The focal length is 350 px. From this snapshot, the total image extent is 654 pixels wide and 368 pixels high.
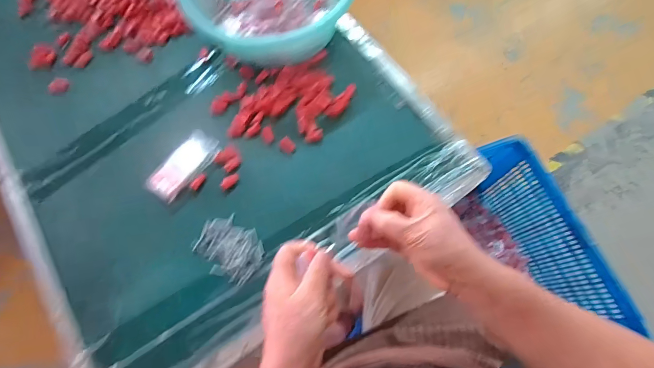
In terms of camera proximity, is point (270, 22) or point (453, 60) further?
point (453, 60)

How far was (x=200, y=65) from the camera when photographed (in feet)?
1.900

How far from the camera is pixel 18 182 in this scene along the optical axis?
0.516 meters

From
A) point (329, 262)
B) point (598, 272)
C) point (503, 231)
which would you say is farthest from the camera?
point (503, 231)

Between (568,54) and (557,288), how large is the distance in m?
0.972

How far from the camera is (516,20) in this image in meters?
1.497

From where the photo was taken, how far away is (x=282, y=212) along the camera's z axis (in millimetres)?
490

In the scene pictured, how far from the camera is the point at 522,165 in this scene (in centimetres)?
103.6

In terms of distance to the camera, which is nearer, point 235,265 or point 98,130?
point 235,265

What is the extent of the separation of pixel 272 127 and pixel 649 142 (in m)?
1.727

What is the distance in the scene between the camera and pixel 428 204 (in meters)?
0.336

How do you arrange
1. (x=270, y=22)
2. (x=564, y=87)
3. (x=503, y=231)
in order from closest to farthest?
(x=270, y=22), (x=503, y=231), (x=564, y=87)

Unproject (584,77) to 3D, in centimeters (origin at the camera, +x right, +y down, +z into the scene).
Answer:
(107.1, -44.5, 143.8)

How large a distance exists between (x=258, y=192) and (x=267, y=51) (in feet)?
0.732

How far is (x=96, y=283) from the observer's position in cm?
45.4

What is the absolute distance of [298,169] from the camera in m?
0.514

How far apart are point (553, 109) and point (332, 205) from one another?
55.67 inches

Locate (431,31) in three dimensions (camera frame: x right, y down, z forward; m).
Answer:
(0.495, -0.728, 1.643)

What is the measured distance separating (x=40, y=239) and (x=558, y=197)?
3.697 ft

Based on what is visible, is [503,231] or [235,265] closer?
[235,265]

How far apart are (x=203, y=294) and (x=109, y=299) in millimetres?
122

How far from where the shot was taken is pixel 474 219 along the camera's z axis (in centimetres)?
125.6

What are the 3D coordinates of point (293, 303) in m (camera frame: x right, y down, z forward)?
(-0.030, 0.110, 0.316)
